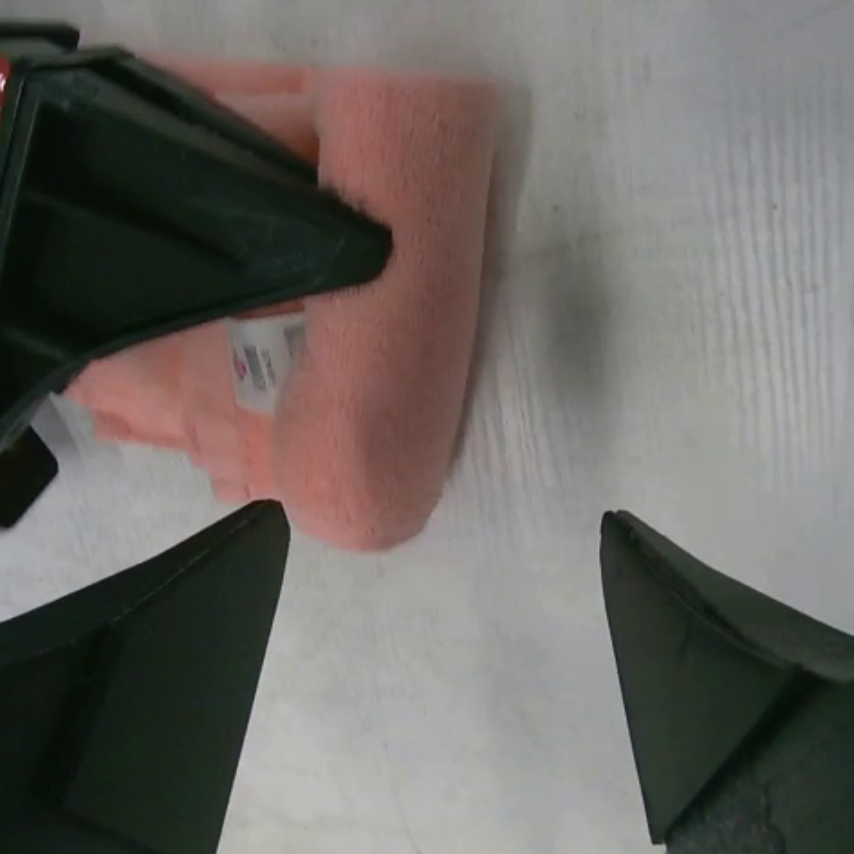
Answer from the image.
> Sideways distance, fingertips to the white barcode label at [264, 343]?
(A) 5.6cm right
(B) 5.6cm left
(B)
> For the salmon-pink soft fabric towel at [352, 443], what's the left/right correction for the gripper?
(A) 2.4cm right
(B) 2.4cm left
(B)
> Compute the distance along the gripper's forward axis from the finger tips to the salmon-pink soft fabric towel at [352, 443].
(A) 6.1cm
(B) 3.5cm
(B)
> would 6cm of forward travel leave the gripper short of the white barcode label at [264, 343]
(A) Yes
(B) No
(A)
